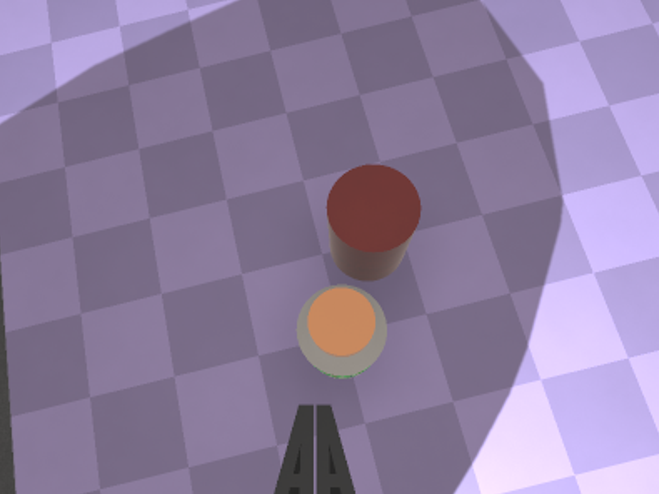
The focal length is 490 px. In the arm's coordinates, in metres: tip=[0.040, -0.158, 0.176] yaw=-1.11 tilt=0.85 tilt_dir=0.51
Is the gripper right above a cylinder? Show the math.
Cylinder: pixel (371, 221)
Spot straight below the gripper: (330, 406)
Offset right in the picture ≈ 0.024 m
Offset up in the picture ≈ 0.094 m
Picture right, in the arm's axes = (cos(yaw), sin(yaw)) = (cos(-1.11), sin(-1.11)) = (0.445, -0.896)
Picture up, in the arm's axes = (-sin(yaw), cos(yaw)) = (0.896, 0.445)
Move = offset right · picture right + offset up · picture up = 0.024 · (0.445, -0.896) + 0.094 · (0.896, 0.445) = (0.095, 0.020) m
New position = tip + move = (0.040, -0.158) + (0.095, 0.020) = (0.135, -0.138) m
Distance to move = √(0.095² + 0.020²) = 0.097 m
Lined up (within 0.02 m)? 0.097 ≥ 0.02, so no
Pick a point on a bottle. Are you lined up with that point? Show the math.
Bottle: pixel (341, 331)
Spot straight below the gripper: (330, 406)
Offset right in the picture ≈ 0.008 m
Offset up in the picture ≈ 0.034 m
Picture right, in the arm's axes = (cos(yaw), sin(yaw)) = (cos(-1.11), sin(-1.11)) = (0.445, -0.896)
Picture up, in the arm's axes = (-sin(yaw), cos(yaw)) = (0.896, 0.445)
Move = offset right · picture right + offset up · picture up = 0.008 · (0.445, -0.896) + 0.034 · (0.896, 0.445) = (0.034, 0.008) m
New position = tip + move = (0.040, -0.158) + (0.034, 0.008) = (0.074, -0.150) m
Distance to move = √(0.034² + 0.008²) = 0.035 m
Lined up (within 0.02 m)? 0.035 ≥ 0.02, so no
